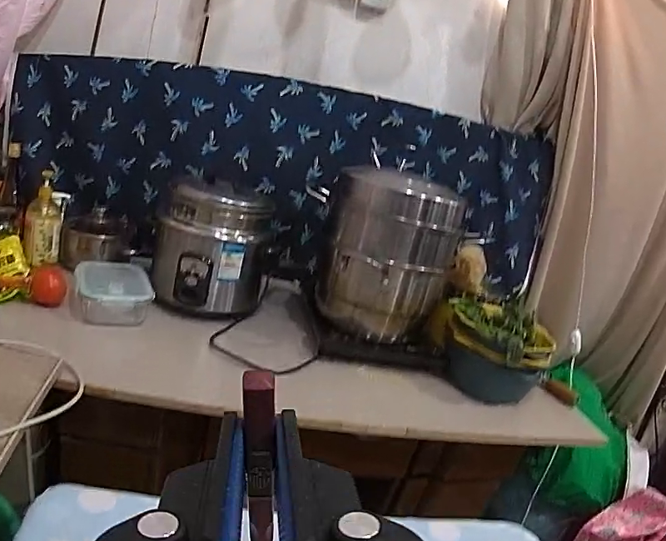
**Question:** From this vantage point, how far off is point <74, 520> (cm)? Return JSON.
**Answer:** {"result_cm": 48}

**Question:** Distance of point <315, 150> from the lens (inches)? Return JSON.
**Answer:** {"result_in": 49}

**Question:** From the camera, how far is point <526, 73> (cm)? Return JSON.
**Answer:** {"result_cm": 129}

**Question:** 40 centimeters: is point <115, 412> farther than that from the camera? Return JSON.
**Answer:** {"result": true}

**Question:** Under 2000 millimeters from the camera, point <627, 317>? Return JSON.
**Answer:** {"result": true}

